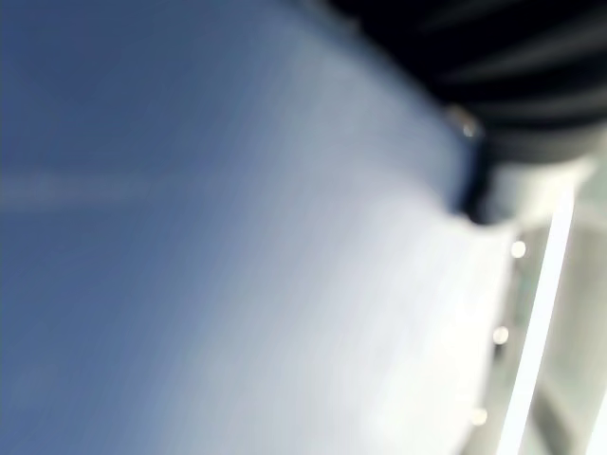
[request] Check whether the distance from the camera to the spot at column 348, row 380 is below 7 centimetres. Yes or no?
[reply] no
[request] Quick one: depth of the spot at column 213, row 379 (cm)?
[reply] approx. 7.7 centimetres
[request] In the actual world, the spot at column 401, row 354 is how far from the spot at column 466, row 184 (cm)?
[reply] approx. 6.7 centimetres
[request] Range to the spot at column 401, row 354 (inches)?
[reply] approx. 4.4 inches
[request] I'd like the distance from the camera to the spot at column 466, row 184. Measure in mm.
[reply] approx. 107 millimetres
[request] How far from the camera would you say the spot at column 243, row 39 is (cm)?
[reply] approx. 6.6 centimetres
